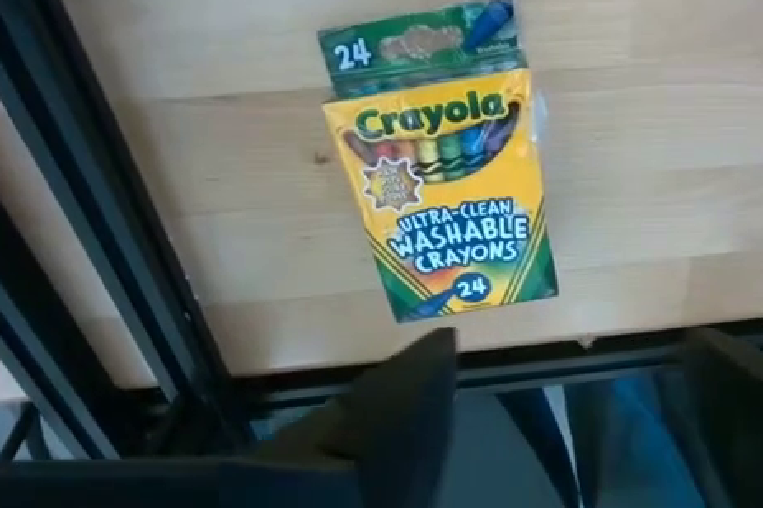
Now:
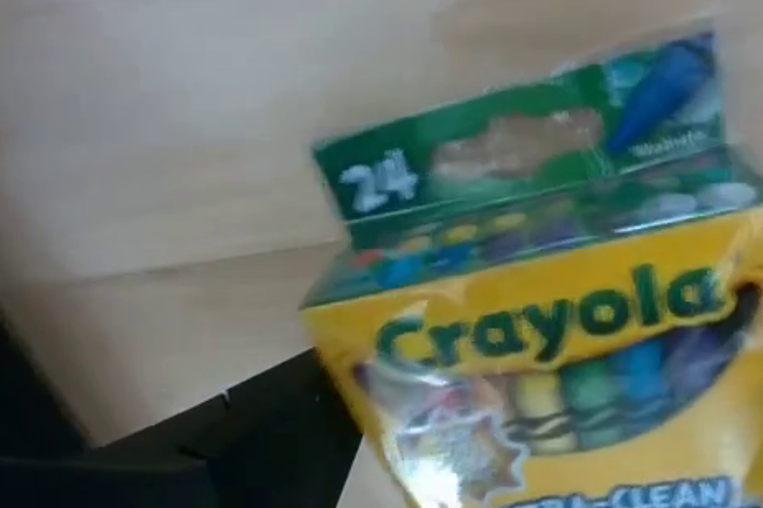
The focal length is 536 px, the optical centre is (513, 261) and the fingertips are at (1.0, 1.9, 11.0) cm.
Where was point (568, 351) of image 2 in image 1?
[441, 129]
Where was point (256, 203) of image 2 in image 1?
[283, 62]
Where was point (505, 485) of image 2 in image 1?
[411, 201]
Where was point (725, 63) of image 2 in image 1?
[518, 13]
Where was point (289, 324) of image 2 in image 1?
[290, 133]
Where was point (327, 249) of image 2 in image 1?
[319, 91]
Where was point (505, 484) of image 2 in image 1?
[411, 200]
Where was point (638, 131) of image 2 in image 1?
[479, 40]
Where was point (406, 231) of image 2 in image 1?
[362, 81]
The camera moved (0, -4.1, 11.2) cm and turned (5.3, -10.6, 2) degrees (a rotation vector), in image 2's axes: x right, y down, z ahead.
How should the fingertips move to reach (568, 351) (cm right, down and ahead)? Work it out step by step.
Match in image 1: (441, 129)
Lens distortion: small
Without the rotation = (441, 129) rotated by (-5.3, 10.6, -2) degrees = (537, 182)
Disparity in y = 182 − 351 = -169 px
Pixels from centre = 182 − 261 = -79 px
Depth = (focal length × move down − pixels from centre × move ahead) ÷ disparity = (536 × (-4.1) − (-79) × 11.2) ÷ (-169) = (-2197.6 − (-884.8)) ÷ (-169) = -1312.8 ÷ (-169) = 7.8 cm
Right of the camera = (x − centre x) × depth ÷ focal length = (568 − 513) × 7.8 ÷ 536 = 0.8 cm
Down from the camera = (y − centre y) × depth ÷ focal length = (351 − 261) × 7.8 ÷ 536 = 1.3 cm
Offset = (right, down, depth) − fingertips = (0.8, 1.3, 7.8) − (1.0, 1.9, 11.0) = (-0.2, -0.6, -3.2) cm
Would the fingertips close on that exact spot? maybe
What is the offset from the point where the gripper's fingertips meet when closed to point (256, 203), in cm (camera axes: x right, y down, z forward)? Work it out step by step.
Match in image 1: (283, 62)
Lens distortion: small
Without the rotation = (283, 62) rotated by (-5.3, 10.6, -2) degrees = (392, 132)
Disparity in x = 392 − 256 = 136 px
Pixels from centre = 392 − 513 = -121 px
Depth = (focal length × move right − pixels from centre × move ahead) ÷ disparity = (536 × 0 − (-121) × 11.2) ÷ 136 = (0 − (-1355.2)) ÷ 136 = 1355.2 ÷ 136 = 10.0 cm
Right of the camera = (x − centre x) × depth ÷ focal length = (256 − 513) × 10.0 ÷ 536 = -4.8 cm
Down from the camera = (y − centre y) × depth ÷ focal length = (203 − 261) × 10.0 ÷ 536 = -1.1 cm
Offset = (right, down, depth) − fingertips = (-4.8, -1.1, 10.0) − (1.0, 1.9, 11.0) = (-5.8, -3.0, -1.0) cm
Would the fingertips close on that exact spot? no
